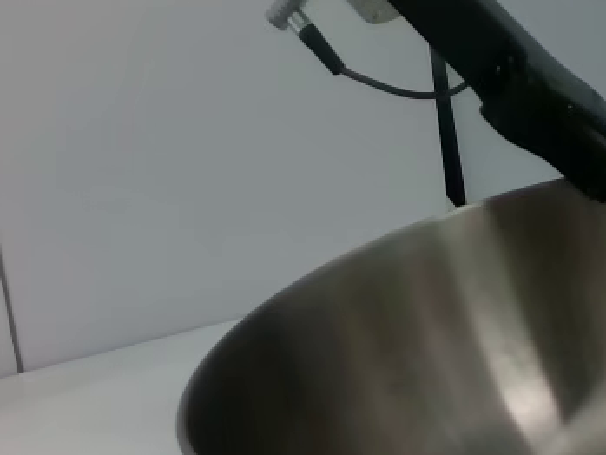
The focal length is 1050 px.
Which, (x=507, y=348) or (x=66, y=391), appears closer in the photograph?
(x=507, y=348)

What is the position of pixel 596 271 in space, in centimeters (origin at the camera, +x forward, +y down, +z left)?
(38.5, 1.7, -10.9)

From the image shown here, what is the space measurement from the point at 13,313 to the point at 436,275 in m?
0.523

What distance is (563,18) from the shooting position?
31.90 inches

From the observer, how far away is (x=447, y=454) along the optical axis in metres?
0.376

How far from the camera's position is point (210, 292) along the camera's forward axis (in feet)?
2.987

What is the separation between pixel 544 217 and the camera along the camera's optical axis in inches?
15.63

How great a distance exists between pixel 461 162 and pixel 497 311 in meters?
0.619

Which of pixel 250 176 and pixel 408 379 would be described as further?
pixel 250 176

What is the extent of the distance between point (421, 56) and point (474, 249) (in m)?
0.593

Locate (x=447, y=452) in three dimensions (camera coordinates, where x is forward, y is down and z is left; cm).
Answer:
(37.6, 8.1, -5.2)

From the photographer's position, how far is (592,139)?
35.5cm

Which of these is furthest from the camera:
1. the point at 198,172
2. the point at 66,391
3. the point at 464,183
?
the point at 464,183

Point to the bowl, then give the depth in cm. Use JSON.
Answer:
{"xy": [580, 429], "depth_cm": 37.2}

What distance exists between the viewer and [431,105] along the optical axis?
0.984m

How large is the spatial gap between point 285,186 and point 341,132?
0.236ft

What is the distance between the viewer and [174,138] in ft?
2.900

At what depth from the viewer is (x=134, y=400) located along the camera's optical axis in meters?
0.721
